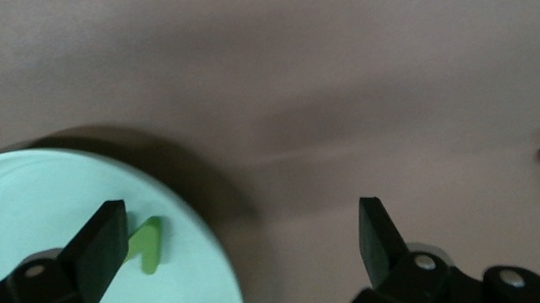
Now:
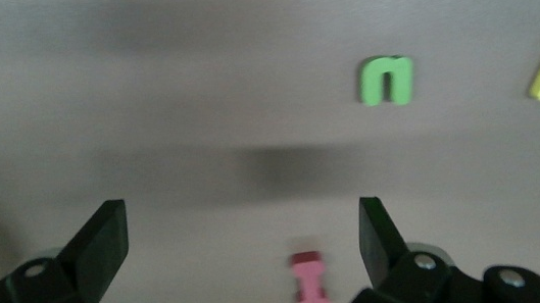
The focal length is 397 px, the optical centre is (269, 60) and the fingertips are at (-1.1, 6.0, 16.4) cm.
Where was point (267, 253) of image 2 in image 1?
[512, 152]
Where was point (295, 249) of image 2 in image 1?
out of view
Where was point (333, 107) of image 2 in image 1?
out of view
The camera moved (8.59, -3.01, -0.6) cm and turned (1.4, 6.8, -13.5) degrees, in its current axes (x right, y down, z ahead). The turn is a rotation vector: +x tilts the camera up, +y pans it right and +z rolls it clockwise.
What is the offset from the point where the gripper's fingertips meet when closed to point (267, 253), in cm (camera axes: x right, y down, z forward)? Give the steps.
Match in image 1: (512, 152)
Lens distortion: small
Corrected for the turn = (512, 152) rotated by (-1.4, -6.8, 13.5) degrees = (426, 203)
Shift in x = 426 - 267 = 159 px
Pixels from centre = 426 - 269 = 157 px
Depth = (focal length * move right - pixels from centre * move ahead) / shift = (397 * 8.59 - 157 * (-0.6)) / 159 = (3410.23 - (-94.2)) / 159 = 3504.43 / 159 = 22.0 cm
Right of the camera = (x - centre x) * depth / focal length = (267 - 269) * 22.0 / 397 = -0.1 cm
Down from the camera = (y - centre y) * depth / focal length = (253 - 60) * 22.0 / 397 = 10.7 cm
Offset = (right, down, depth) - fingertips = (-0.1, 10.7, 22.0) - (-1.1, 6.0, 16.4) = (1.0, 4.7, 5.6) cm
Between the fingers? no
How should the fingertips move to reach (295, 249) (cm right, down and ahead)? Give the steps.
Match in image 1: out of view, so can't triangulate
Depth ≈ 21.8 cm
Right of the camera = (x - centre x) * depth / focal length = (295 - 269) * 21.8 / 397 = 1.4 cm
Down from the camera = (y - centre y) * depth / focal length = (249 - 60) * 21.8 / 397 = 10.4 cm
Offset = (right, down, depth) - fingertips = (1.4, 10.4, 21.8) - (-1.1, 6.0, 16.4) = (2.5, 4.4, 5.4) cm
Between the fingers? no
